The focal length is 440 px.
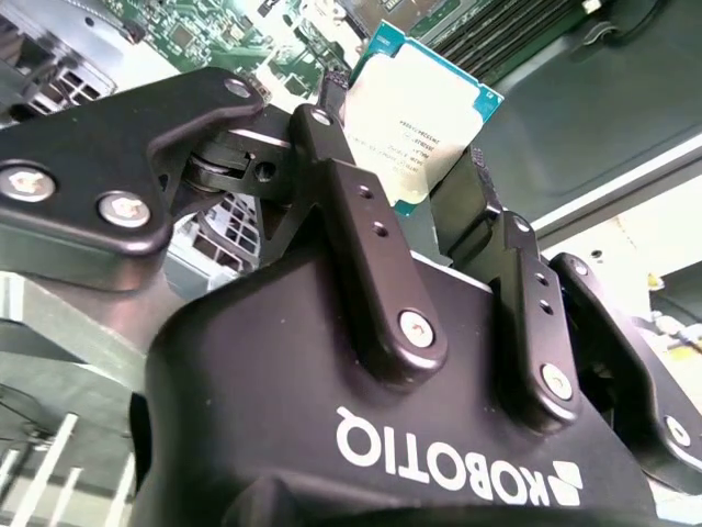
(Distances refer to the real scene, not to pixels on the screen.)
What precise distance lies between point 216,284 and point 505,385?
0.30 meters

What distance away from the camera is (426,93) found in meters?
0.13

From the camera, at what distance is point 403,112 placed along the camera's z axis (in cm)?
12.7

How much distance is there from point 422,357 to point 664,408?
0.06 metres

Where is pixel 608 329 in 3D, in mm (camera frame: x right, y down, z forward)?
(57, 15, 96)

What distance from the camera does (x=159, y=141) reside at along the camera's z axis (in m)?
0.07

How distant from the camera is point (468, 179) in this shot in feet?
0.43

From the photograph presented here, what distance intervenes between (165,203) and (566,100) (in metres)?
0.25

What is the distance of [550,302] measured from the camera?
3.35 inches

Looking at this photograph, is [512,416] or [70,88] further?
[70,88]

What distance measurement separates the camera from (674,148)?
16.9cm

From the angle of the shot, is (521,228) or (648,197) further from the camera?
(648,197)

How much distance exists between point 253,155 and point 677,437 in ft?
0.33

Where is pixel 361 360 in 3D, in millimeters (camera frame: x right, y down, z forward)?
(2, 14, 61)

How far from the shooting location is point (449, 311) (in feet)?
0.26

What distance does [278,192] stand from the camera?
0.10 metres

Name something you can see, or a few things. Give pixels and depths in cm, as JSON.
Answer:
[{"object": "cpu", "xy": [422, 101], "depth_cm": 12.7}]

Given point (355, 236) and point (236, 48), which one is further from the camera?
point (236, 48)
